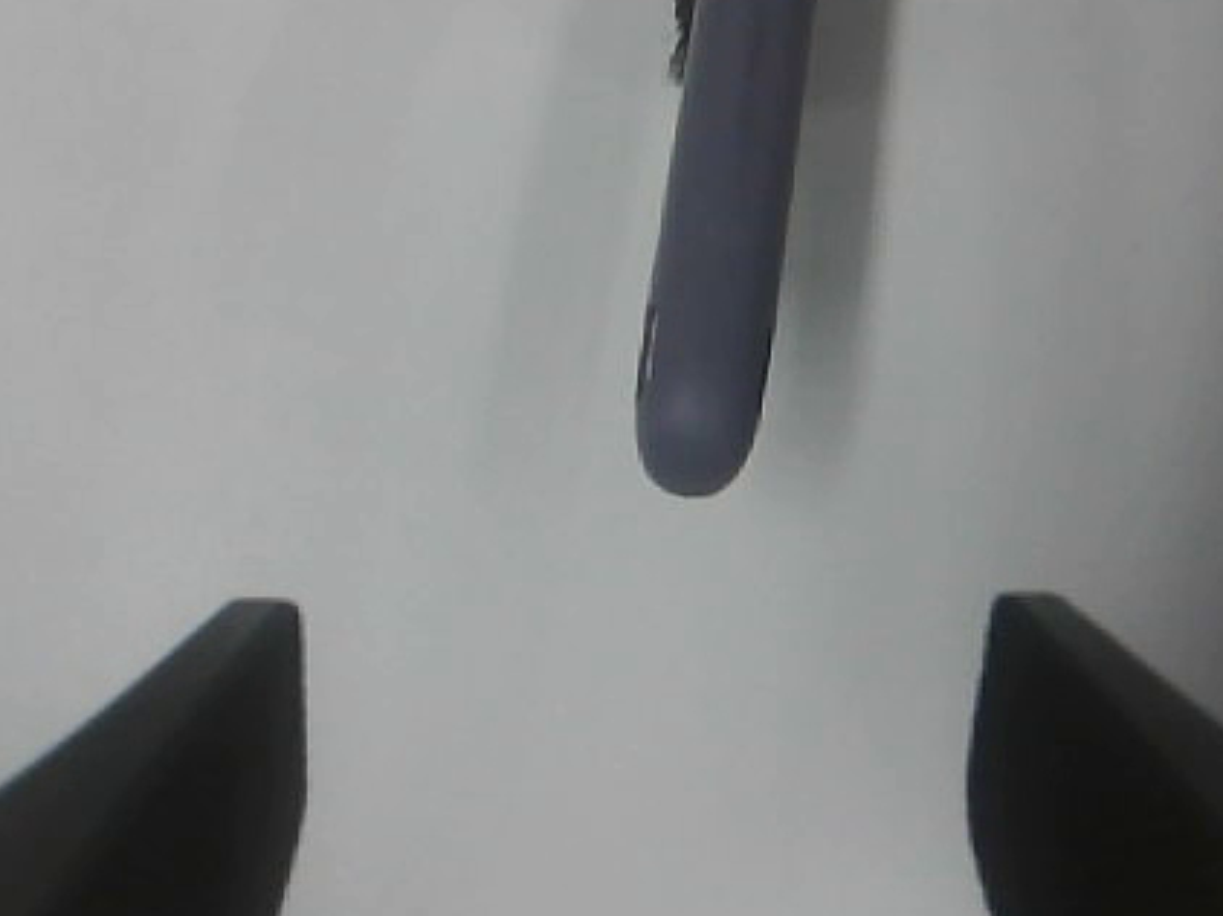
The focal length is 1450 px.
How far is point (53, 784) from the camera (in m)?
0.09
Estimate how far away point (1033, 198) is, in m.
0.45
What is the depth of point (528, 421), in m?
0.44
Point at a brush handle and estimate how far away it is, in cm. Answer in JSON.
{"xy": [711, 314], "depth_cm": 31.0}
